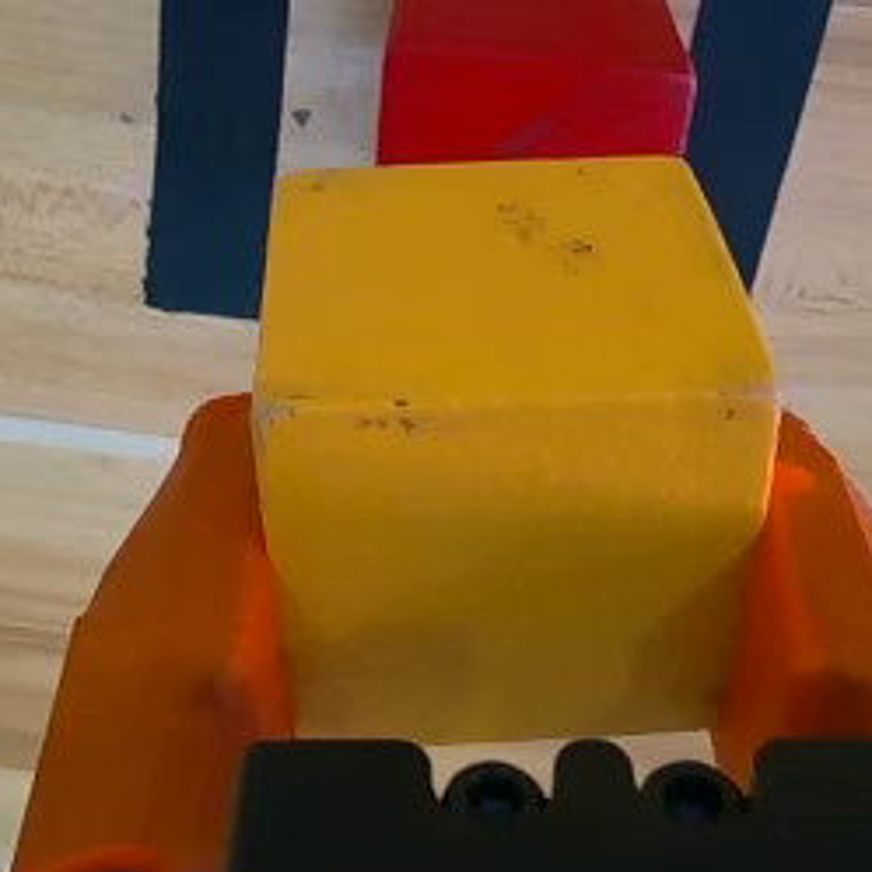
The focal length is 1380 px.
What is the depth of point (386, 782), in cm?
8.0
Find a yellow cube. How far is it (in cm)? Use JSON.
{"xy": [513, 397], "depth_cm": 11.1}
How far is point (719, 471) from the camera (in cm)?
11.5
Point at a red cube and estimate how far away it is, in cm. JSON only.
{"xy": [502, 64], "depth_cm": 17.1}
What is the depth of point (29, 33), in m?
0.214
